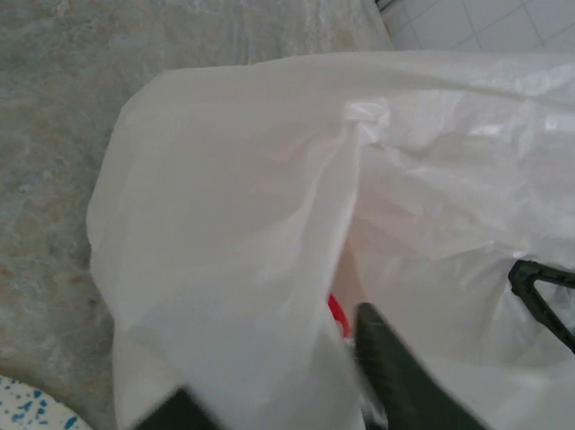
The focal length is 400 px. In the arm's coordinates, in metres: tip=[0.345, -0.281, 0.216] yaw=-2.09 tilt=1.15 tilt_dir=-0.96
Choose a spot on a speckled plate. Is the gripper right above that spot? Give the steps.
Speckled plate: pixel (11, 405)
Spot straight below the gripper: (64, 368)
Error right in the picture ≈ -0.022 m
Error up in the picture ≈ -0.018 m
Picture right, in the arm's axes = (cos(yaw), sin(yaw)) = (cos(-2.09), sin(-2.09)) = (-0.496, -0.868)
Picture up, in the arm's axes = (-sin(yaw), cos(yaw)) = (0.868, -0.496)
Move = error right * picture right + error up * picture up = -0.022 * (-0.496, -0.868) + (-0.018) * (0.868, -0.496) = (-0.005, 0.028) m
Target = tip + move = (0.345, -0.281) + (-0.005, 0.028) = (0.340, -0.253) m
Length of the move = sqrt((-0.005)^2 + 0.028^2) = 0.028 m
Lined up (within 0.02 m)? 0.028 >= 0.02, so no
